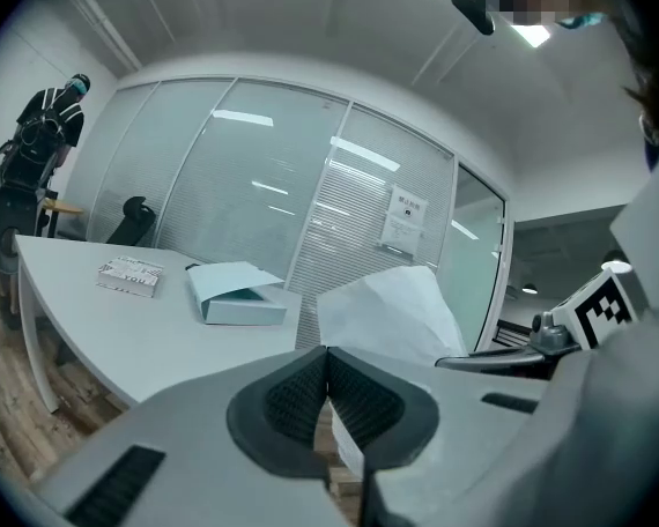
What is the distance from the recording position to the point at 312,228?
117.4 centimetres

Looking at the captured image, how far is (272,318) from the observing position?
499 millimetres

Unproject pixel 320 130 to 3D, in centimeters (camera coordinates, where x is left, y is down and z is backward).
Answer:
(6.1, -105.6, -117.7)

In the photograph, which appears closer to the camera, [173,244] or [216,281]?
[216,281]

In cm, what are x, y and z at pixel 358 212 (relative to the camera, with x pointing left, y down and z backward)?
(-21.4, -37.2, -122.4)

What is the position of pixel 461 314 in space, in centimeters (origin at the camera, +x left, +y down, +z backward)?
(-129.4, 50.3, -144.8)

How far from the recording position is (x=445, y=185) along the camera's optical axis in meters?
1.35

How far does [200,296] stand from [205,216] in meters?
0.99

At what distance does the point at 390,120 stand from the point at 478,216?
127.9cm

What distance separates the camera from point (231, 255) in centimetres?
108.5

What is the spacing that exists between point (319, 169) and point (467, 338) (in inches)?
83.44

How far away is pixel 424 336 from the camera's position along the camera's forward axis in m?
0.18

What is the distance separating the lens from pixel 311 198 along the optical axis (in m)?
1.17

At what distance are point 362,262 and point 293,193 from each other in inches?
27.21

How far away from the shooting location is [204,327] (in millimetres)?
336

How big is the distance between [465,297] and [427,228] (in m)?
0.82

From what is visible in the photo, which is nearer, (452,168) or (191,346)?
(191,346)

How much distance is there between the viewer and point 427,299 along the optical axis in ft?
0.68

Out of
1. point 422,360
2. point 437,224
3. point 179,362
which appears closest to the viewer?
point 422,360

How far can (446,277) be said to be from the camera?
4.598 feet

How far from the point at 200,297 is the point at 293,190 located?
3.280 feet

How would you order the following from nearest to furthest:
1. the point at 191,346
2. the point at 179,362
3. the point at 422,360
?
the point at 422,360
the point at 179,362
the point at 191,346

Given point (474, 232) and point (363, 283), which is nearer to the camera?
point (363, 283)
